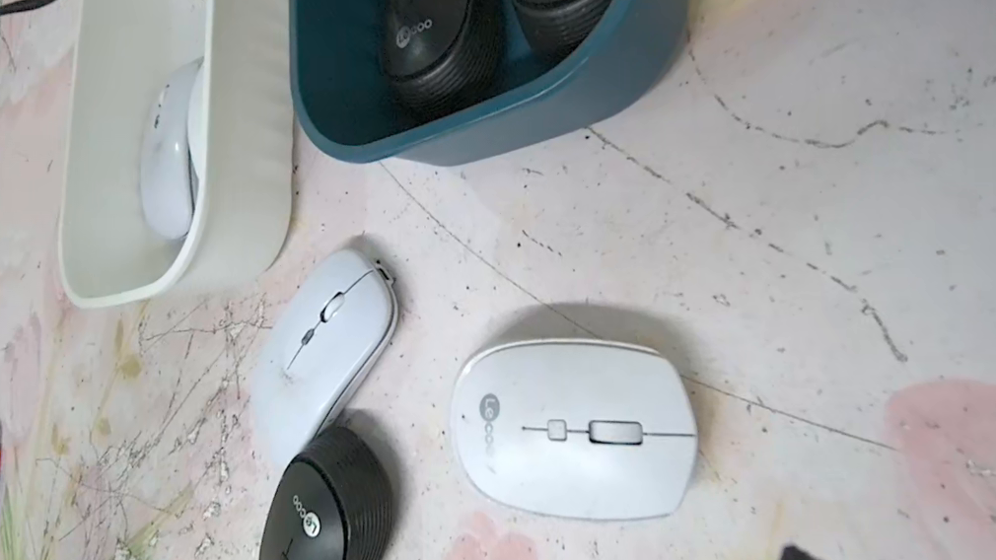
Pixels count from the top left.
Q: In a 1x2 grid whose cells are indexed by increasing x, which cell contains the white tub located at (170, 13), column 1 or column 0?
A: column 0
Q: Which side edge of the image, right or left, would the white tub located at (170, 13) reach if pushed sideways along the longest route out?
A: right
